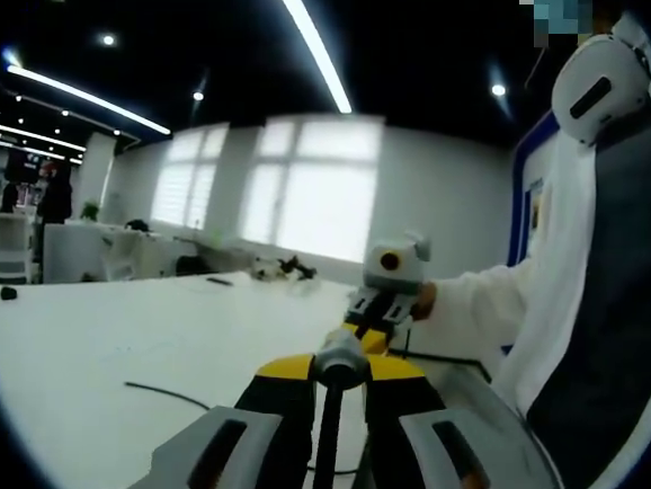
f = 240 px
**Question:** Depth estimate for the gland at (339,365), please. No need to be exact.
**Answer:** Approx. 0.1 meters.

**Question:** Which lies at the greater depth: the surface at (287,88) or the surface at (467,161)?
**Answer:** The surface at (287,88).

**Question:** Looking at this photo, what's the depth of the surface at (417,158)? No need to be exact.
**Answer:** Approx. 2.3 meters.

**Question:** Is the camera more than 0.52 meters away from the surface at (283,322)? Reply YES or NO.
**Answer:** YES.

**Question:** Find the distance between the surface at (297,91) and the camera. No need to be exact.
**Answer:** Approx. 2.6 meters.

